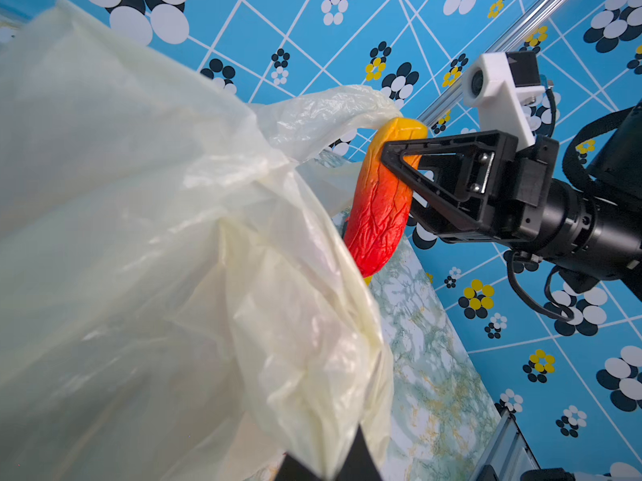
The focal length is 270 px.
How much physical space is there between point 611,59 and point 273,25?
2.368 ft

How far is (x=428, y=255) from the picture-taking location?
2.665 ft

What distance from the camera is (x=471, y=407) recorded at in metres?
0.571

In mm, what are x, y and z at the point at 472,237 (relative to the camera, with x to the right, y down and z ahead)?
(115, -3, 203)

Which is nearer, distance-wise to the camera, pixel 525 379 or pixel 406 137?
pixel 406 137

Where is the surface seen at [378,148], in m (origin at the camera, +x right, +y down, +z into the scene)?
(0.044, -0.065, 0.199)

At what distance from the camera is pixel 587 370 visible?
57.3 centimetres

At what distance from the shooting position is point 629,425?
53.2 cm

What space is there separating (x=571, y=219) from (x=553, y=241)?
0.018m

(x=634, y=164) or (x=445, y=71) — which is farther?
(x=445, y=71)

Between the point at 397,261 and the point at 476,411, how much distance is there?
0.329 metres

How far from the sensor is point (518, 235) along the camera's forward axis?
169 millimetres

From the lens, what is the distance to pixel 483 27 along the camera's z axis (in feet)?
2.044

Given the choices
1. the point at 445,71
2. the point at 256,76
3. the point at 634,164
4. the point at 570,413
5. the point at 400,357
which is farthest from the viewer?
the point at 445,71

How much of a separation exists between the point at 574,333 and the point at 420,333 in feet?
1.103

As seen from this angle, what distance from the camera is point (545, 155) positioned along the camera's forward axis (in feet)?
0.544

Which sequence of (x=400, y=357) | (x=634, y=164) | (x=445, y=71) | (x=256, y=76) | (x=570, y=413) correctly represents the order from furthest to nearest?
(x=445, y=71) → (x=570, y=413) → (x=256, y=76) → (x=400, y=357) → (x=634, y=164)

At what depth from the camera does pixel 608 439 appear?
0.551 meters

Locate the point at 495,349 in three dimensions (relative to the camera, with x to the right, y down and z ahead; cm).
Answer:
(44.1, 25.6, 68.8)

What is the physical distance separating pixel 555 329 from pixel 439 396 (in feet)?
1.082

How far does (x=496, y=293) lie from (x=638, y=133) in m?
0.603

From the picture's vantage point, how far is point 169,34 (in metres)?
0.431

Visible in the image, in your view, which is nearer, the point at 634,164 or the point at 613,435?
the point at 634,164
